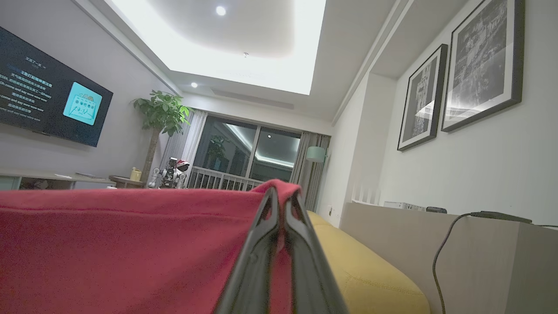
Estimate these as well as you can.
camera distance: the spot at pixel <434, 85> less than the spot at pixel <281, 78>? Return a boolean.
true

From this vantage point, how far off is the spot at pixel <226, 43>? Answer in a sentence.
That's 2.68 metres.

Taking depth into account, what's the distance between the spot at pixel <190, 156> and the spot at pixel <281, 37>? Answer in a sentence.
That's roughly 2.80 metres.

So how far away from us is the spot at pixel <190, 156> in this picture? Answer in a sentence.
It's about 4.19 metres away.

Work out how far the spot at pixel <106, 163> is from the spot at pixel <281, 78>. Tell me briefly.
Roughly 2.70 metres in a straight line.

What's nearer the camera in this picture, the spot at pixel <106, 163> or the spot at pixel <40, 151>? Answer in a sentence.
The spot at pixel <40, 151> sits closer.

Range to the spot at pixel <281, 37>? Answer in a sentence.
It's 2.34 metres away.

